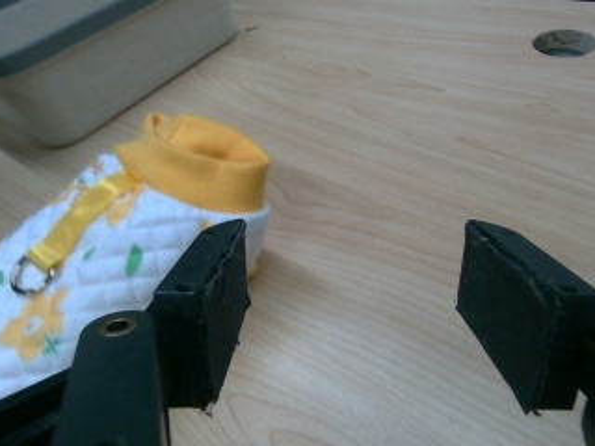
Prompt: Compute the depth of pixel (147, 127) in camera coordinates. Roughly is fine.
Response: Approximately 0.23 m.

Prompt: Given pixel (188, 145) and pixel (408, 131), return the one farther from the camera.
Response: The more distant is pixel (408, 131).

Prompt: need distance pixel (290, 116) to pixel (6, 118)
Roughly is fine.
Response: Estimated: 0.28 m.

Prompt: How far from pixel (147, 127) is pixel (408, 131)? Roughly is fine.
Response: roughly 0.18 m

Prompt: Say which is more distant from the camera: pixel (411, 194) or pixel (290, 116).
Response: I think pixel (290, 116).

